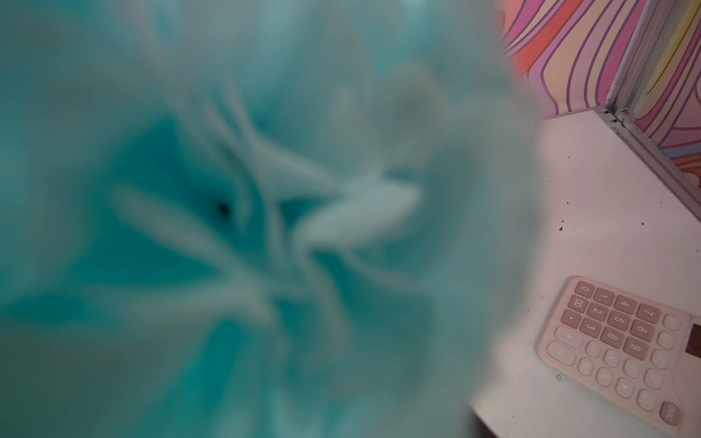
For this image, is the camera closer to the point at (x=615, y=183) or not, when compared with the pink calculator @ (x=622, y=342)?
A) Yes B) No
B)
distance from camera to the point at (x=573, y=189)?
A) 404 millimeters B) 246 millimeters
A)
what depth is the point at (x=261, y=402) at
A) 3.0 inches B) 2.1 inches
A)
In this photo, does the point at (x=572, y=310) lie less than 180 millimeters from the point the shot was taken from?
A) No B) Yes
A)
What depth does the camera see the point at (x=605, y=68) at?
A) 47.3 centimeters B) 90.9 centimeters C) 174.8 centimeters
A)
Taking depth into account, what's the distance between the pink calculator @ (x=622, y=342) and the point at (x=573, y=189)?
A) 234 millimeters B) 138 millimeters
A)
